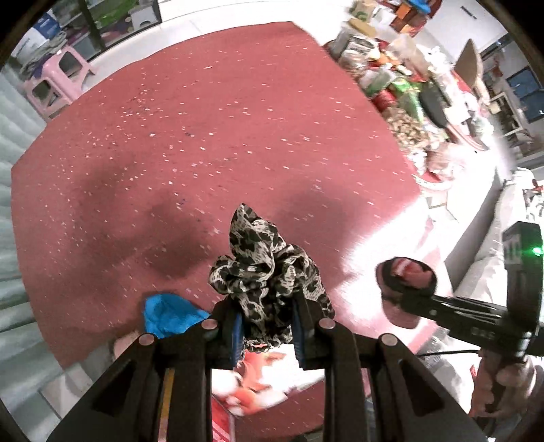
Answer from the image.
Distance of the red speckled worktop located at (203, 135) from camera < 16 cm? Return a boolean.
false

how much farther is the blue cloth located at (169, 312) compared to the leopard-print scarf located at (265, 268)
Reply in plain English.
From the viewpoint, the blue cloth located at (169, 312) is farther than the leopard-print scarf located at (265, 268) by approximately 11.0 cm.

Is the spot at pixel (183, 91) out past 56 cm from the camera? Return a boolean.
false

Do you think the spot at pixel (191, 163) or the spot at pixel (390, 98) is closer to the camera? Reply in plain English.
In the depth comparison of the spot at pixel (191, 163) and the spot at pixel (390, 98), the closer one is the spot at pixel (191, 163).

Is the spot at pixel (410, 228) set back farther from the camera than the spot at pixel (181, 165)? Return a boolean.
true

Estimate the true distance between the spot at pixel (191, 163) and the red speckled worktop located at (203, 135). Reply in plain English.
A straight line from the spot at pixel (191, 163) to the red speckled worktop located at (203, 135) would be 4.2 cm long.

